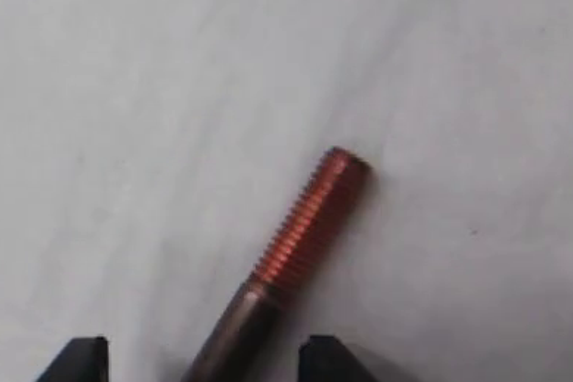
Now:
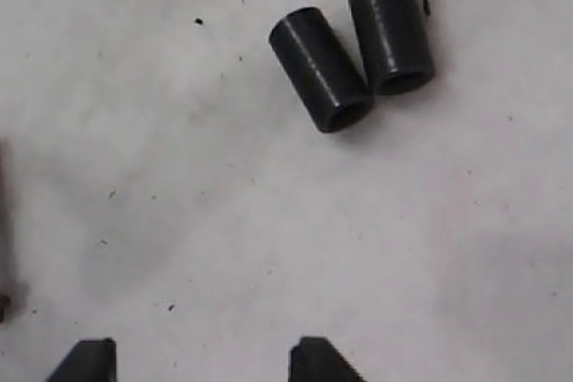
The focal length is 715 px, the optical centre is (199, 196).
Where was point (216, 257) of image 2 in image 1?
out of view
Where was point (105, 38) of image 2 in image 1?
out of view
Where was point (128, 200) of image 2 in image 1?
out of view
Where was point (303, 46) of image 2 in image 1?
out of view
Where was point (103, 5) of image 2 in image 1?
out of view
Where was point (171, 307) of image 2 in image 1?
out of view
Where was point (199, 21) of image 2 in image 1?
out of view
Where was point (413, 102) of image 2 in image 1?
out of view
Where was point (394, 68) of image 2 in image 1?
out of view
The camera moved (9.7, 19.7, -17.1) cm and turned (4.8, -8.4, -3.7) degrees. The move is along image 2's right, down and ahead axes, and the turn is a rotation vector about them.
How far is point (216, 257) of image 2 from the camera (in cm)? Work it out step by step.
In image 1: out of view, so can't triangulate
Depth ≈ 22.2 cm
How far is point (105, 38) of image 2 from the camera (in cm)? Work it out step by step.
In image 1: out of view, so can't triangulate
Depth ≈ 25.8 cm
